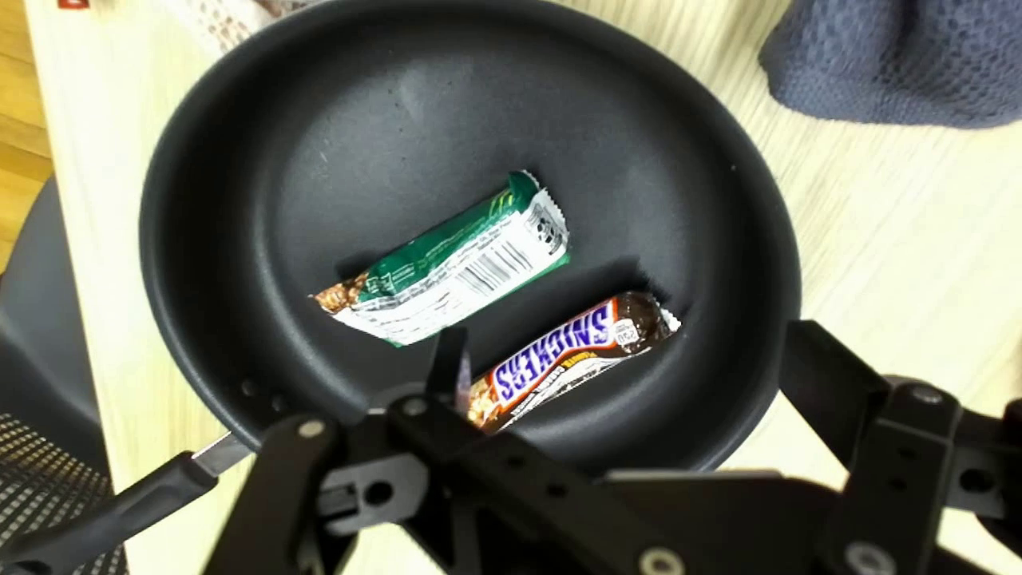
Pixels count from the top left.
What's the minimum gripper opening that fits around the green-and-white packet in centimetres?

The green-and-white packet has a width of 5 centimeters.

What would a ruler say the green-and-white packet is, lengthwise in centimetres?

The longest side of the green-and-white packet is approximately 12 centimeters.

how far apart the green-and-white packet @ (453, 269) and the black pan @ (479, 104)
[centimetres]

In the real scene, the green-and-white packet and the black pan are separated by 7 centimeters, point to point.

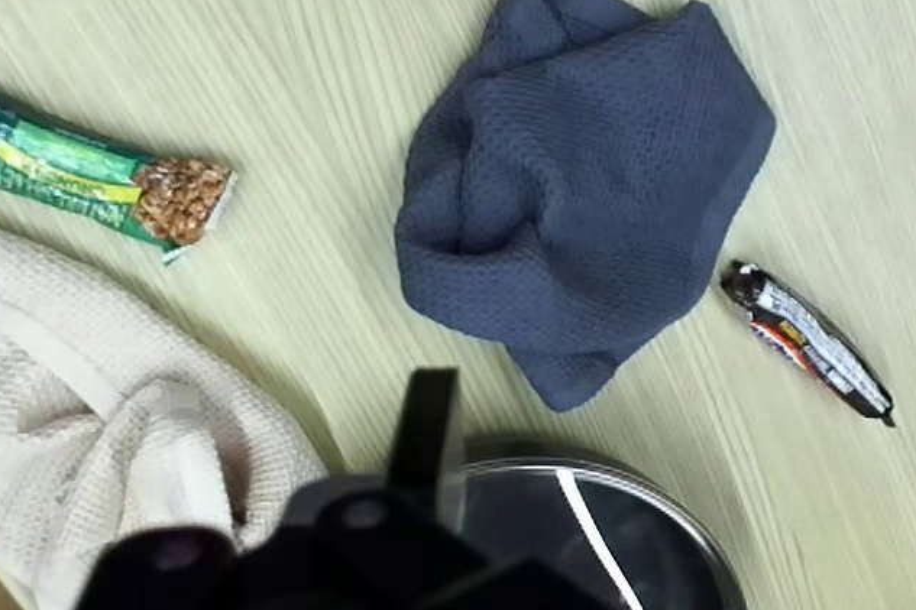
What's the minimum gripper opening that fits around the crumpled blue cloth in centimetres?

The crumpled blue cloth has a width of 18 centimeters.

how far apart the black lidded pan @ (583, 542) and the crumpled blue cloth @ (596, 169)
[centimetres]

In the real scene, the black lidded pan and the crumpled blue cloth are separated by 24 centimeters, point to point.

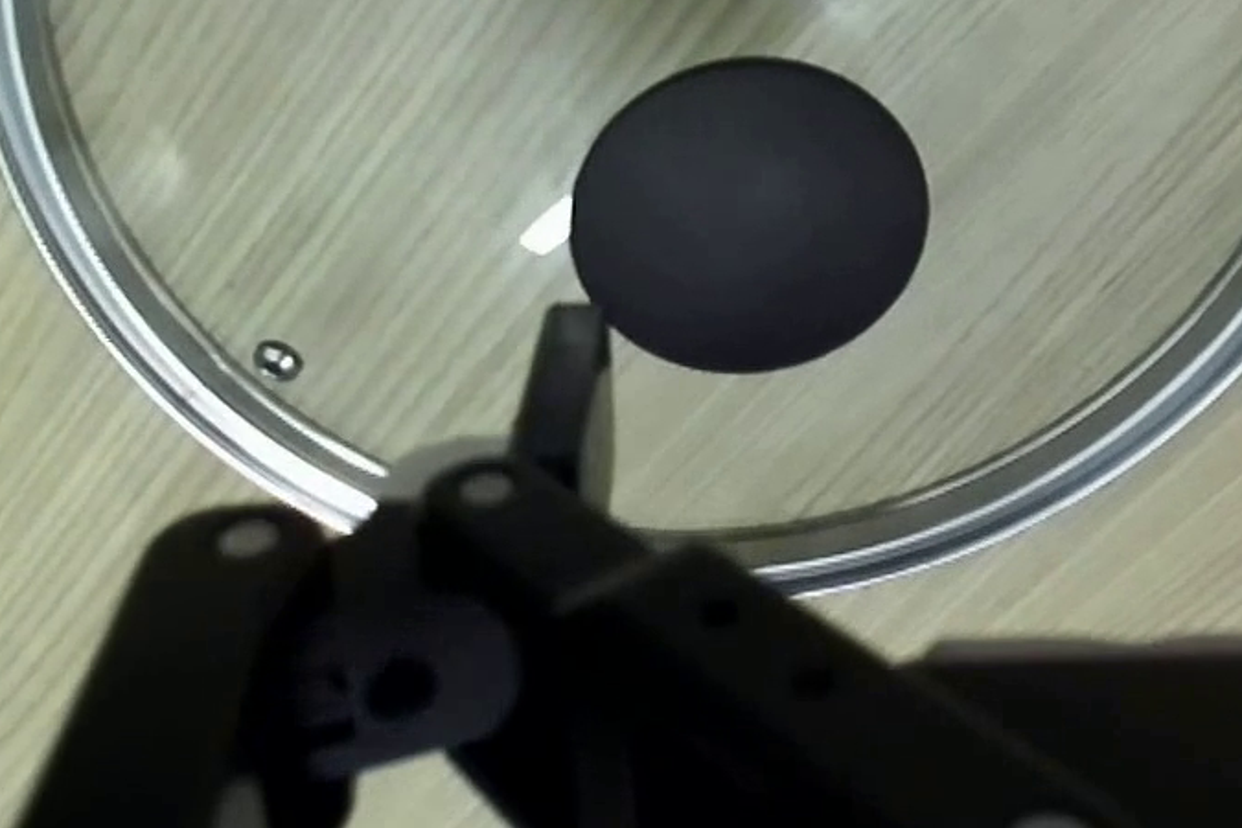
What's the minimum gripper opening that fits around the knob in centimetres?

The knob has a width of 6 centimeters.

